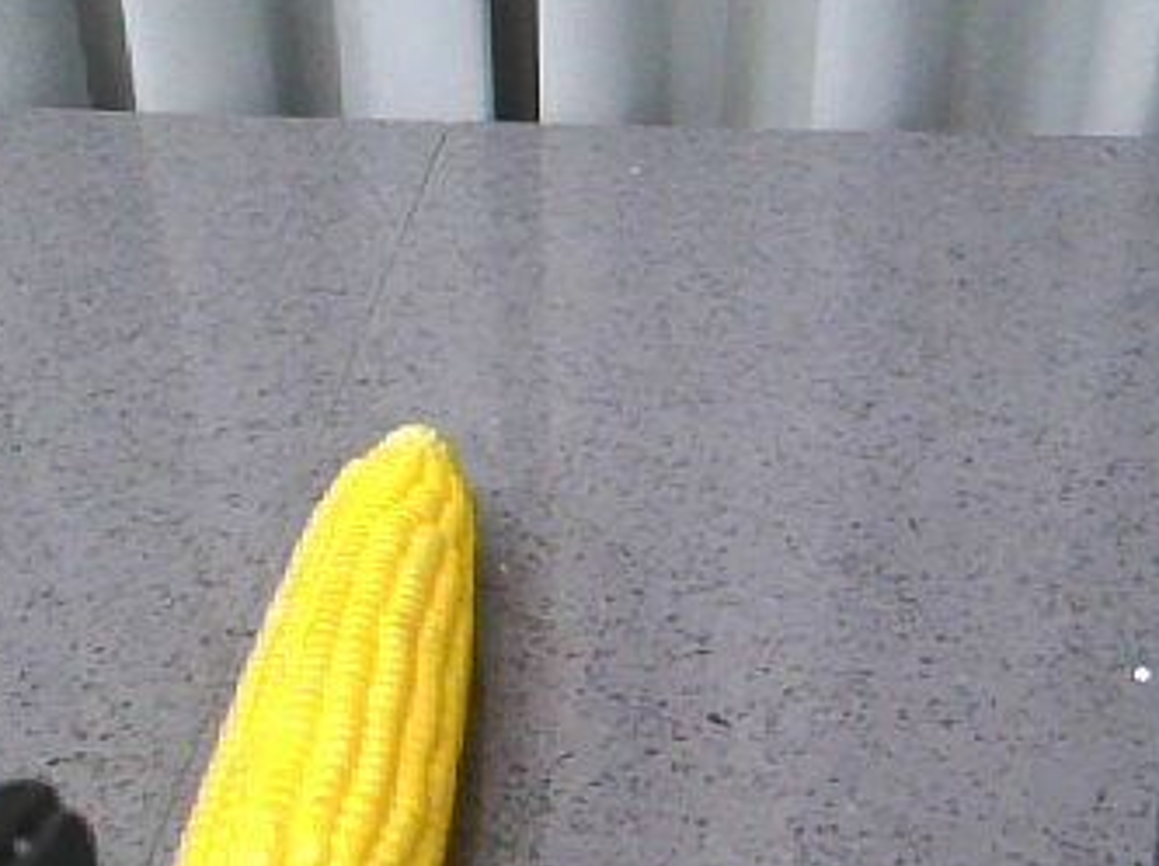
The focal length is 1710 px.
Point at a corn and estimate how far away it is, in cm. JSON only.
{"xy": [311, 860], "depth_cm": 32.1}
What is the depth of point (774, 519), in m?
0.484
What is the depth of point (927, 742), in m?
0.408
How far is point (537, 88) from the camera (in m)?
0.738
